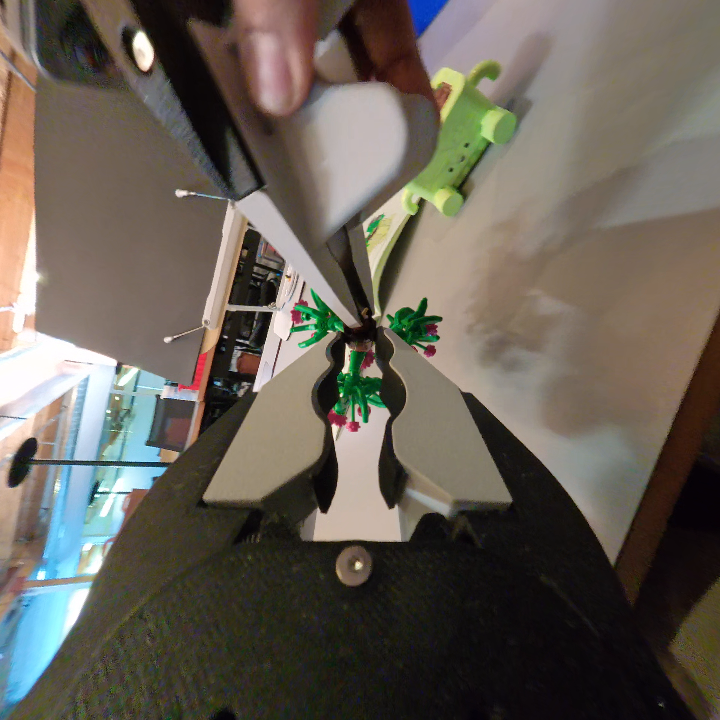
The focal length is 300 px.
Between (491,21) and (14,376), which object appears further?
(14,376)

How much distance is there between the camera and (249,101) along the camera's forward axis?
0.292ft

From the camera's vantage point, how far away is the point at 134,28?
72 millimetres

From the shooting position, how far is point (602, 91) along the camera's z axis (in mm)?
143

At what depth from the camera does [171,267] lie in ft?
1.614

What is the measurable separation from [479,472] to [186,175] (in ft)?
1.849

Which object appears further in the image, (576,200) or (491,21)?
(491,21)

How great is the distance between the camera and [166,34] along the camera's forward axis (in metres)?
0.074

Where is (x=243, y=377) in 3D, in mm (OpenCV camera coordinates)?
(-833, 125, 2169)

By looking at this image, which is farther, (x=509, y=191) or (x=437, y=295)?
(x=437, y=295)

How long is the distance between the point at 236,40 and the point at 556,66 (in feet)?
0.595

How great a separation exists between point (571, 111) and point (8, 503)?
742.4 cm

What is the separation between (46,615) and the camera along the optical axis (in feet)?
15.318

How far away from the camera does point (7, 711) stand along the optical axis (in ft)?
13.355

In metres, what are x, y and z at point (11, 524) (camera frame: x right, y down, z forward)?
(-5.470, 2.580, 4.740)

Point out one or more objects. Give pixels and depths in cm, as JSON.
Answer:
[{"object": "brown stem", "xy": [358, 331], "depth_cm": 14.0}, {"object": "lime green pot", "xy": [463, 144], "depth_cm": 19.5}]

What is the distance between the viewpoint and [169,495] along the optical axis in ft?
0.212

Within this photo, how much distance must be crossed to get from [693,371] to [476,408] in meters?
0.076
